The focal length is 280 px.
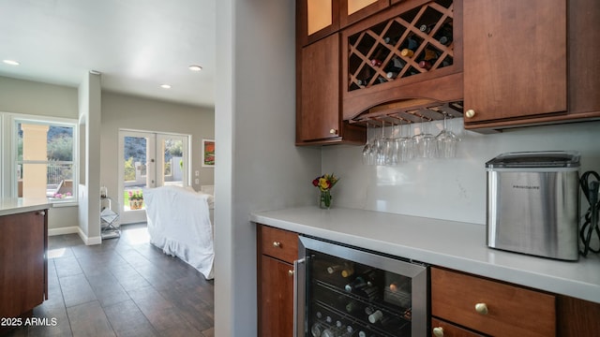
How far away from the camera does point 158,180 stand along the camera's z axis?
6.18 meters

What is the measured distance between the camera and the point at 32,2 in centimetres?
248

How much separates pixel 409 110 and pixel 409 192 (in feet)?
1.73

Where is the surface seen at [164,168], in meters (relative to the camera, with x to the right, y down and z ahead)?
(-2.99, -0.01, 6.24)

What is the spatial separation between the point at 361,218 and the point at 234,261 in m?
0.76

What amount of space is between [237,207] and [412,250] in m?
0.99

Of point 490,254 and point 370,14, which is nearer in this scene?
point 490,254

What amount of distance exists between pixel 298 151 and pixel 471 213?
1086 millimetres

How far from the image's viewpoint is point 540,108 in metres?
0.99

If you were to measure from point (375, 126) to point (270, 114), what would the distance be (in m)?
0.67

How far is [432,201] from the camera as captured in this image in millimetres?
1555

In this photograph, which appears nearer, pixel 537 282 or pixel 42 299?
pixel 537 282

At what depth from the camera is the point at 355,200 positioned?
194 cm

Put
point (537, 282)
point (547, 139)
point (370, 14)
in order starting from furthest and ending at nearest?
point (370, 14) > point (547, 139) > point (537, 282)

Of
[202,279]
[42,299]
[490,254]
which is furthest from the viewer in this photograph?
[202,279]

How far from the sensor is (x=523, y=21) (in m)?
1.01

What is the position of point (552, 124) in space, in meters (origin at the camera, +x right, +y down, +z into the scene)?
(1.02, -0.18, 1.14)

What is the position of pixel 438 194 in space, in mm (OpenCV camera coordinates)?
(750, 140, 1533)

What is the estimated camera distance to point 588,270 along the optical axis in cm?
79

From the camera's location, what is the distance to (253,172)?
1.71 m

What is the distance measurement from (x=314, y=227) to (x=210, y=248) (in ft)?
6.80

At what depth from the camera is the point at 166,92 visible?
211 inches

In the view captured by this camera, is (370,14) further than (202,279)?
No
